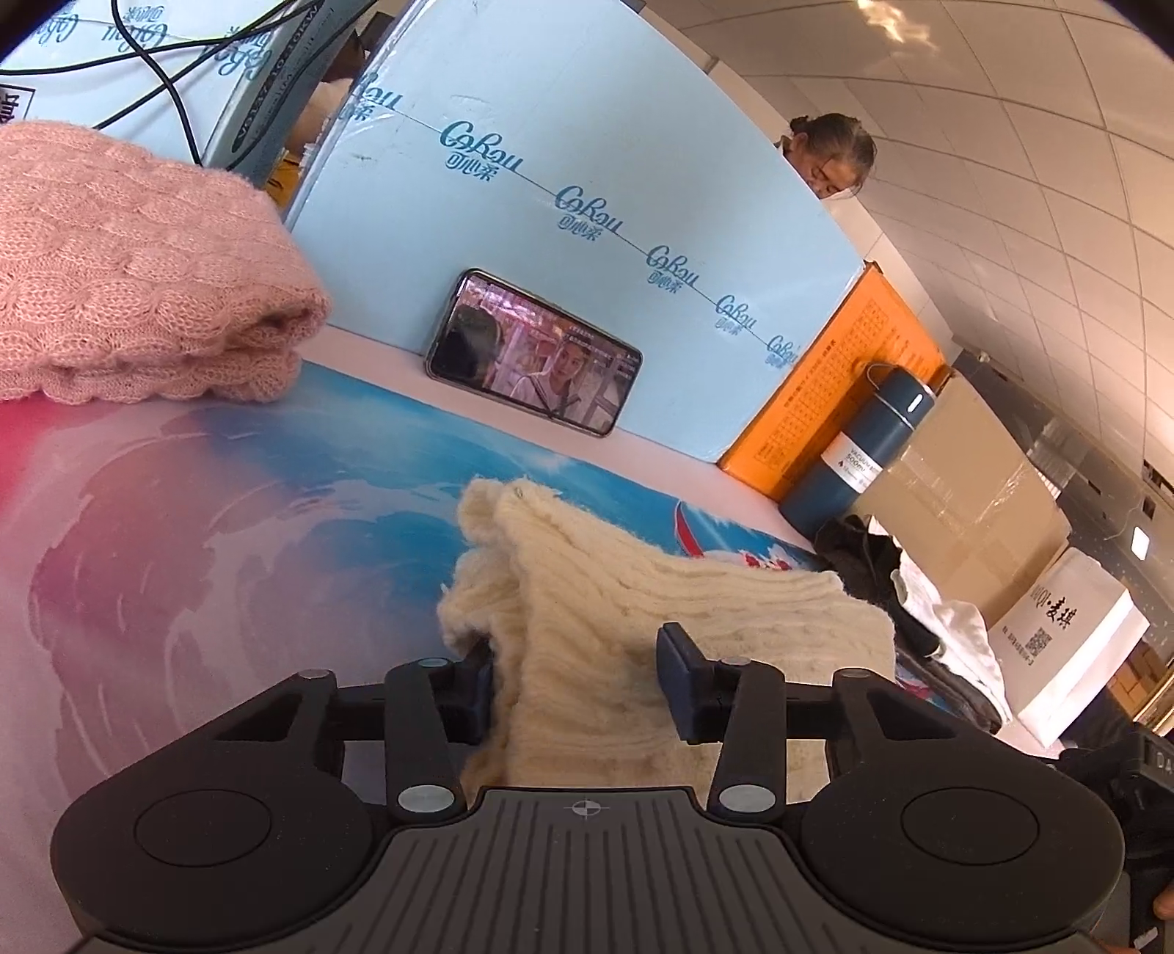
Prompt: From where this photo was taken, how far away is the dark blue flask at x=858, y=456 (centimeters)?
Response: Maybe 55.0 centimeters.

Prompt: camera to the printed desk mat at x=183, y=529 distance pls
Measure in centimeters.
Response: 13.4 centimeters, roughly.

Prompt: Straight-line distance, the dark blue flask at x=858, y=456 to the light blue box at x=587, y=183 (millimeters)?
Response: roughly 410 millimeters

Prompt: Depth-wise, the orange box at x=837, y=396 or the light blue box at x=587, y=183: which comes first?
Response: Going with the light blue box.

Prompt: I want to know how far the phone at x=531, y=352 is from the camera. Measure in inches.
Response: The phone at x=531, y=352 sits about 14.4 inches away.

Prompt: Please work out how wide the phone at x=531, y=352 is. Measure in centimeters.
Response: About 7.7 centimeters.

